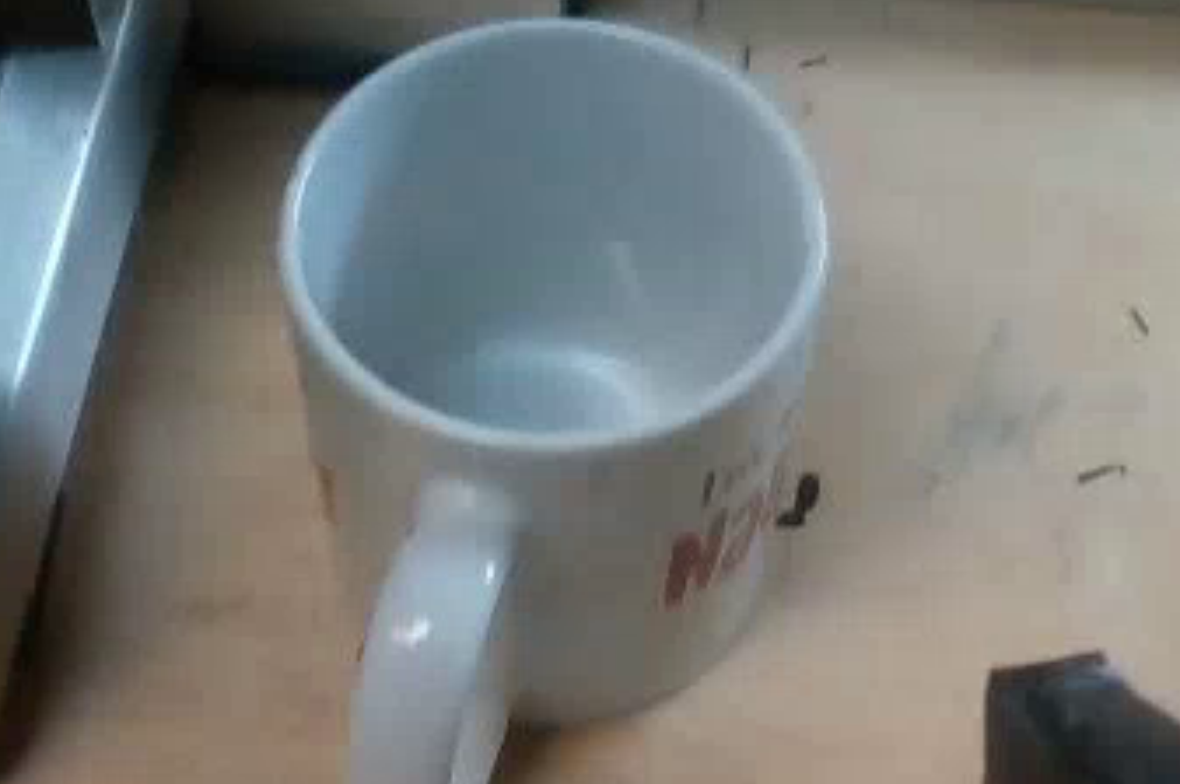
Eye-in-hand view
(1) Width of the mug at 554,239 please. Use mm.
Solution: approx. 74 mm
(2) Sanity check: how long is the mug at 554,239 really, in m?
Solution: approx. 0.120 m
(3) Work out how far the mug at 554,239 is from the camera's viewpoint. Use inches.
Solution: approx. 14.8 in
